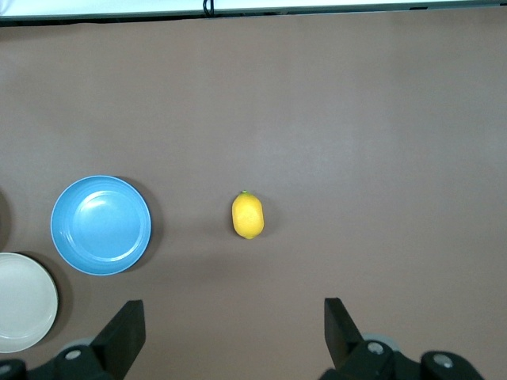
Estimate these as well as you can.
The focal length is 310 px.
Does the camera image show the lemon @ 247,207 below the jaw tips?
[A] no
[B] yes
A
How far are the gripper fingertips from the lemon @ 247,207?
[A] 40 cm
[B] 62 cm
A
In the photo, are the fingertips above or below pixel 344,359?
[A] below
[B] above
B
